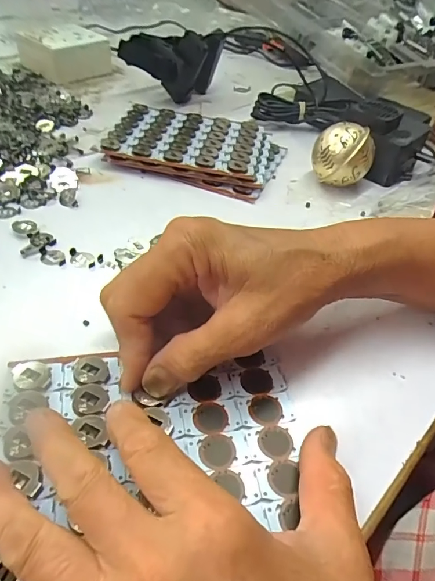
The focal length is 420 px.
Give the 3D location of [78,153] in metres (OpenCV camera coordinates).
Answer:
(-0.134, -0.132, 0.404)

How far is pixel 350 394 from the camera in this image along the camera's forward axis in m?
0.241

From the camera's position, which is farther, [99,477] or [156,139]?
[156,139]

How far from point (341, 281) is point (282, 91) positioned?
438mm

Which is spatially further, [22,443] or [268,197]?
[268,197]

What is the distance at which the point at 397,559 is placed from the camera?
0.233 meters

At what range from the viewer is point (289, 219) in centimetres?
36.9

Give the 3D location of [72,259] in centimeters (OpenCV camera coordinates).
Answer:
(-10.3, -2.2, 29.9)

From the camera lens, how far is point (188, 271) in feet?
0.653

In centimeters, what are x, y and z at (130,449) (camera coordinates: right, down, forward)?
(-3.5, 6.4, 16.8)

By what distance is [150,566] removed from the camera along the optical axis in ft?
0.432

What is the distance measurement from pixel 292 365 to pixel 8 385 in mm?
157

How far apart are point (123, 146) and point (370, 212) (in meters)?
0.236

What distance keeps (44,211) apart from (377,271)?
0.256 metres

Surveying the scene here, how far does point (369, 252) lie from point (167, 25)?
0.645m

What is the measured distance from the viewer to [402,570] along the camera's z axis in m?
0.227

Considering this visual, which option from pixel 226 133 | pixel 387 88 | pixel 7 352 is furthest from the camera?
pixel 387 88

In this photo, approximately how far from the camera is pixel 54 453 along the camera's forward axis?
0.175 metres

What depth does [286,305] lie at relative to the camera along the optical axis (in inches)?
7.90

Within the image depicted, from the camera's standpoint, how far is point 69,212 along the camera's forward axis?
0.341 meters

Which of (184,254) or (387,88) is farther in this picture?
(387,88)

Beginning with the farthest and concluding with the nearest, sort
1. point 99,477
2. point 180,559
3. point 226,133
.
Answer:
point 226,133, point 99,477, point 180,559

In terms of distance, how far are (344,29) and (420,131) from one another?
23.6 centimetres
